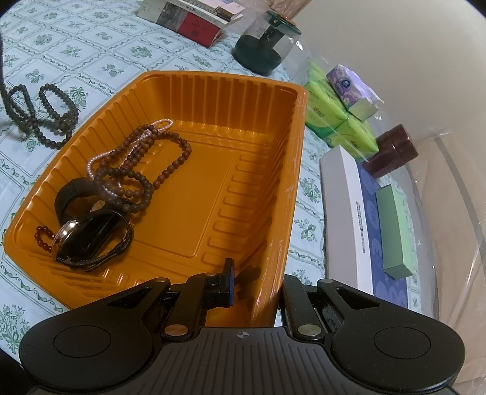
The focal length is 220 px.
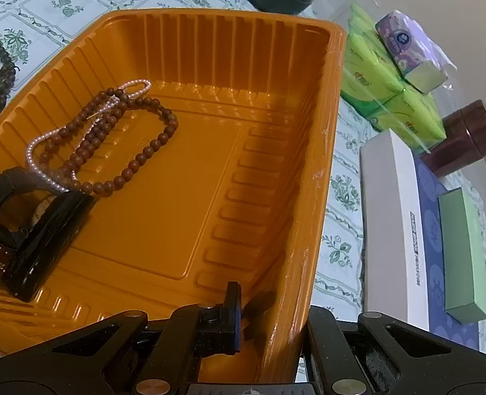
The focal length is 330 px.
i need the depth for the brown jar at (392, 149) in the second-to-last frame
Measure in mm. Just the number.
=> 518
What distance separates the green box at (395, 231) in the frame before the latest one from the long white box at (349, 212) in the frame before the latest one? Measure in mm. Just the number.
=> 129
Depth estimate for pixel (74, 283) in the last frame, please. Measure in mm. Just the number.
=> 172
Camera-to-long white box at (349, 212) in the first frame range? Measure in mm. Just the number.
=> 342
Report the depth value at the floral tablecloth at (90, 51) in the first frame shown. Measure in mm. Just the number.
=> 245
